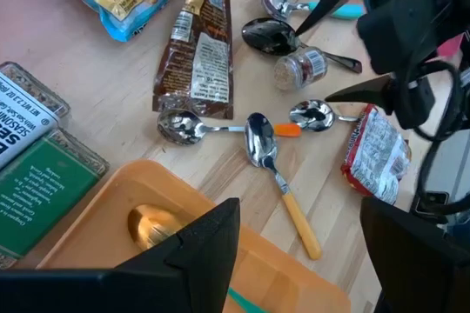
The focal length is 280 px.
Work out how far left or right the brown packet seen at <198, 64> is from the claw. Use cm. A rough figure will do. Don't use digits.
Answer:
left: nine centimetres
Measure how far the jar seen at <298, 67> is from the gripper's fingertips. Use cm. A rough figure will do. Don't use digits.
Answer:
twenty-three centimetres
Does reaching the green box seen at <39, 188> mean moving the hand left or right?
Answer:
left
